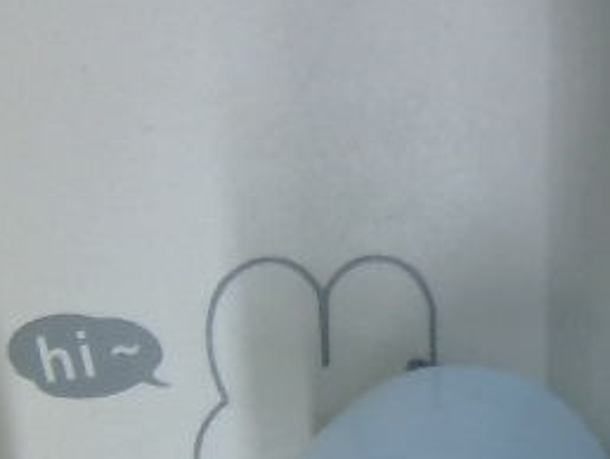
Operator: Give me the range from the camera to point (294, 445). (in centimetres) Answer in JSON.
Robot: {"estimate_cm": 20.7}
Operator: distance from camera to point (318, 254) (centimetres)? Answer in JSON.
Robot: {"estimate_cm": 19.9}
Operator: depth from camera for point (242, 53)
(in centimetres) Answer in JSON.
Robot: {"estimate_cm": 19.5}
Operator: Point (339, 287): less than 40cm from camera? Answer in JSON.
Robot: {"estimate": true}
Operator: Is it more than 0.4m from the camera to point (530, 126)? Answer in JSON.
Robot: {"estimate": false}
